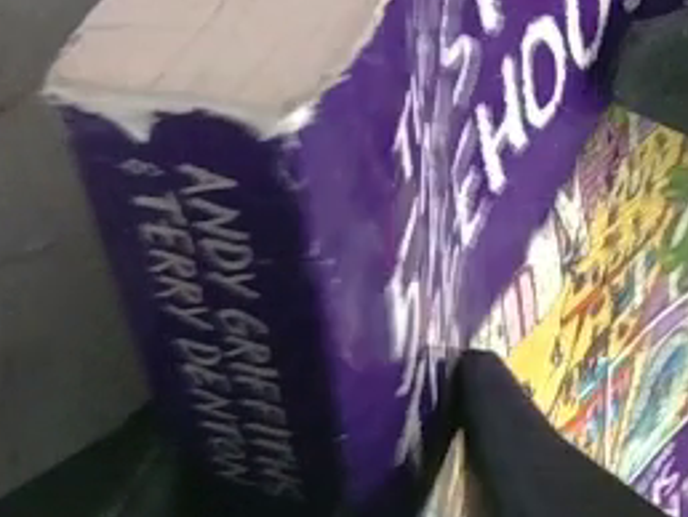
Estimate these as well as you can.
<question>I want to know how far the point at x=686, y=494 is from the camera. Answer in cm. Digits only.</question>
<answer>25.1</answer>
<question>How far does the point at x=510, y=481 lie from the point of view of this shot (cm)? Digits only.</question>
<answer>9.5</answer>
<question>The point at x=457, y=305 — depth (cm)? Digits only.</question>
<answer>12.8</answer>
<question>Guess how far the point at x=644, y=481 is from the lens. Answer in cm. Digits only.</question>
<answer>22.2</answer>
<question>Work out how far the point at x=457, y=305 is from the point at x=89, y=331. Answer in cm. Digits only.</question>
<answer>4.6</answer>
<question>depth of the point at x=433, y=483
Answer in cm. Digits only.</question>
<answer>12.2</answer>
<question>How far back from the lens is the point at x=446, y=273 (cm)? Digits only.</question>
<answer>12.1</answer>
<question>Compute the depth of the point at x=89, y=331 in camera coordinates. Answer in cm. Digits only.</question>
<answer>13.4</answer>
